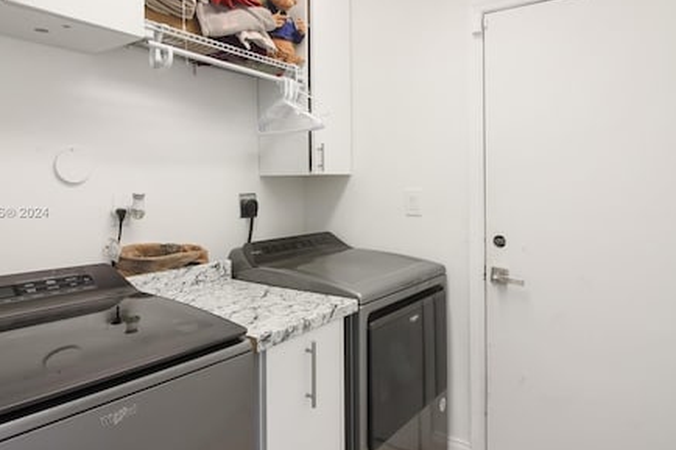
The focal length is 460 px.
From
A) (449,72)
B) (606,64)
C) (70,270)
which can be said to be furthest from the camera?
(449,72)

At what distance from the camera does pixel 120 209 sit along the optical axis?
178cm

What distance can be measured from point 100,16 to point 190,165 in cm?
80

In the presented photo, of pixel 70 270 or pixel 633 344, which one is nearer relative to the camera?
pixel 70 270

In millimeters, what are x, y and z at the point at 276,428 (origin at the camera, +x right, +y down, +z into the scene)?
(-174, 581, 1337)

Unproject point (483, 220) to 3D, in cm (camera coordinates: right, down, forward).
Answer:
(67, -2, 211)

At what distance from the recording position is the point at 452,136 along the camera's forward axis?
85.1 inches

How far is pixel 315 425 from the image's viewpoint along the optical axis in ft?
4.86

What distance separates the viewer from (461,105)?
2.13m

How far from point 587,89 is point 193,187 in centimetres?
171

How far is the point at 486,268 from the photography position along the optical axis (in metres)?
2.12

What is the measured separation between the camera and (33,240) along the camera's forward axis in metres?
1.55

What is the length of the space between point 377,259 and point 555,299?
2.57ft

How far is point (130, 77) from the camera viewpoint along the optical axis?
5.95ft

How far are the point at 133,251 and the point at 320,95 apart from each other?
1102mm

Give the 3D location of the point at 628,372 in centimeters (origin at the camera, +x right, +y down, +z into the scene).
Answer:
(115, 58, 182)

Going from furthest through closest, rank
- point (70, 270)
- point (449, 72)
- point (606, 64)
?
point (449, 72) → point (606, 64) → point (70, 270)

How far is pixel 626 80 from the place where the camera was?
5.71 ft

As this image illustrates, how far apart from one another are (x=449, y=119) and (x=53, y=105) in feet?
5.28

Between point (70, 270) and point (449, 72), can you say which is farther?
point (449, 72)

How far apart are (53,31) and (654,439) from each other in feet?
8.36

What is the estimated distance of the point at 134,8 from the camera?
4.62 ft

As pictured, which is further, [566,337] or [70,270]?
[566,337]
